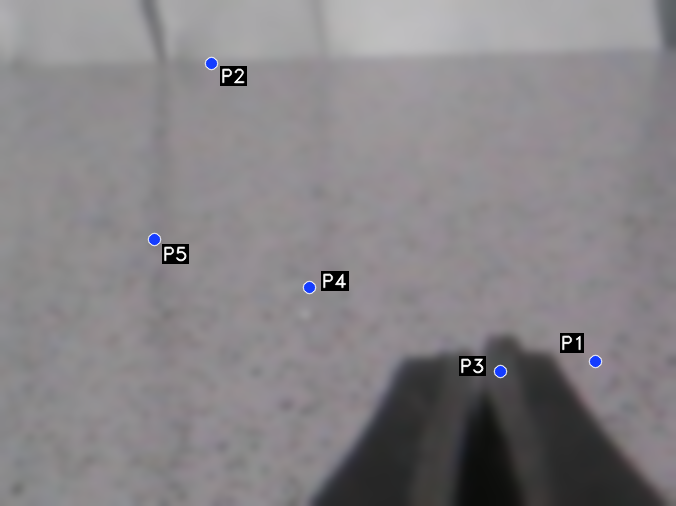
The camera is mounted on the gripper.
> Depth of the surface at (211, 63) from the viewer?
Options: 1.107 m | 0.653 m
0.653 m
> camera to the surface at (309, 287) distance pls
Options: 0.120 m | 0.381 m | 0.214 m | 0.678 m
0.381 m
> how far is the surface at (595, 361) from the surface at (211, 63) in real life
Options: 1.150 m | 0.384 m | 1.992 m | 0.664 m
0.384 m
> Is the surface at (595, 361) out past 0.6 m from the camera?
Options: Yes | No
No
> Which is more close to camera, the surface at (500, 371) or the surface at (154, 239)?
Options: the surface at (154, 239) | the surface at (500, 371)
the surface at (500, 371)
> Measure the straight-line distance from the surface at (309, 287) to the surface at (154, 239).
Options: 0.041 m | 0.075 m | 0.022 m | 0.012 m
0.075 m
